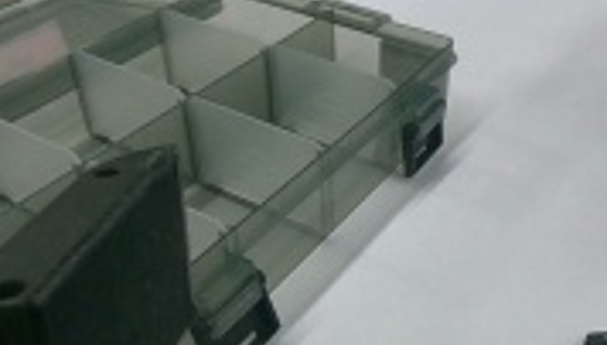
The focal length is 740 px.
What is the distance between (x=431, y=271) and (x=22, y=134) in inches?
5.84

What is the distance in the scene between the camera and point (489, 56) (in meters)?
0.380

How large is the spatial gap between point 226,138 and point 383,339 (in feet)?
0.312

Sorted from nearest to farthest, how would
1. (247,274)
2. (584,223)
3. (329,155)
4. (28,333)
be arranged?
(28,333)
(247,274)
(329,155)
(584,223)

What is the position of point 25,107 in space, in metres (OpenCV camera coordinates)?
(-0.108, -0.026, 0.310)

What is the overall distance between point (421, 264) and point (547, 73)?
15.6cm

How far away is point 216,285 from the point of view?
216mm

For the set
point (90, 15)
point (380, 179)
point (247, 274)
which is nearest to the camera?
point (247, 274)

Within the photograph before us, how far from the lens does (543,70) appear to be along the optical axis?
367mm

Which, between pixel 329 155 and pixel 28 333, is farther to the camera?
pixel 329 155

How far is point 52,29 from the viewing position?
16.35 inches

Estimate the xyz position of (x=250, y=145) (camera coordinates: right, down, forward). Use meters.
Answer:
(-0.018, -0.010, 0.274)

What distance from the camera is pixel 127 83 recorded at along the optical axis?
11.93 inches

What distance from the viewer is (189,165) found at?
0.302 metres

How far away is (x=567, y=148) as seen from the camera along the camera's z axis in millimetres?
312

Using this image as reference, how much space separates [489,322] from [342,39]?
16.1cm

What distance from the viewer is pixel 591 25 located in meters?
0.405

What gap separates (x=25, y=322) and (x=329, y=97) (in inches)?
9.63

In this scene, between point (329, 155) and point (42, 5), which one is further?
point (42, 5)

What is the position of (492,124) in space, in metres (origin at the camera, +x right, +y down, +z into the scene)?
(0.087, -0.022, 0.330)

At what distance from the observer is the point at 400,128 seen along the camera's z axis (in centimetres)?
28.6

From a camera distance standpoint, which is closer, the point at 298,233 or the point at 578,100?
the point at 298,233
